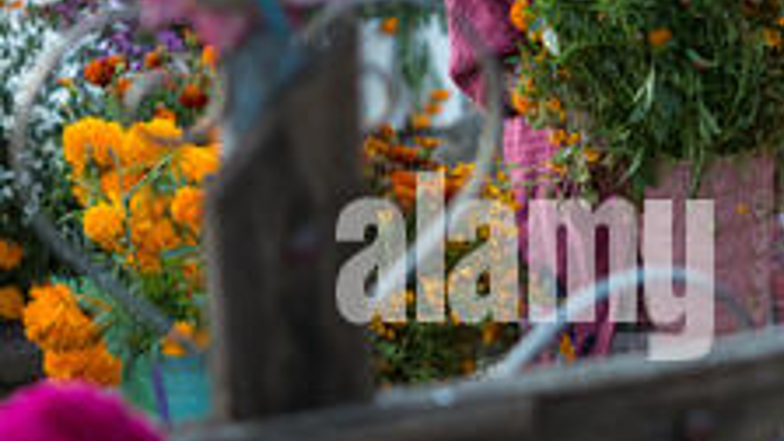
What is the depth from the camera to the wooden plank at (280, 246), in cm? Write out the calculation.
Edge pixels: (323, 31), (338, 406)
Physical span across the line of sight ≈ 27.4 cm
Apparent span = √((338 - 323)² + (406 - 31)²) = 375 px
Focal length ≈ 2000 px
Depth = focal length · physical span / apparent span = 2000 · 27.4 / 375 = 146.1 cm
